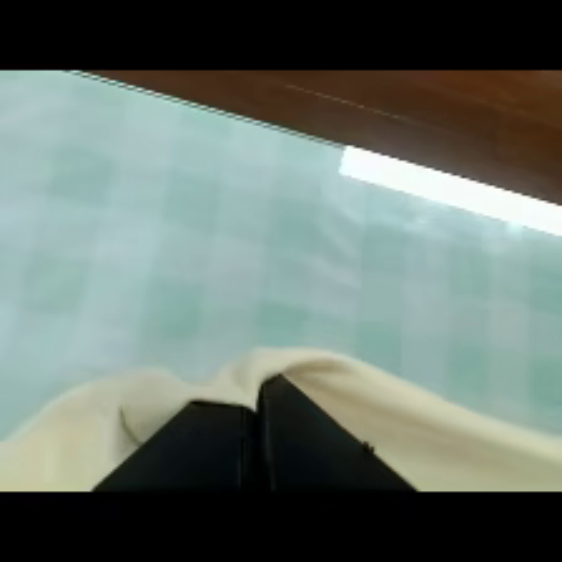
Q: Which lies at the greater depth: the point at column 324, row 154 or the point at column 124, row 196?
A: point at column 324, row 154
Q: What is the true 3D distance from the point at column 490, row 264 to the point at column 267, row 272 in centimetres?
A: 20.0
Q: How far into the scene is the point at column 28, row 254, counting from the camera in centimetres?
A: 39.7
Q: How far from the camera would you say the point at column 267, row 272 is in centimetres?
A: 44.7
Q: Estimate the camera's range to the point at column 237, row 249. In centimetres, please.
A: 44.6
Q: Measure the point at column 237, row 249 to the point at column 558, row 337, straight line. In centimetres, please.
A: 28.3
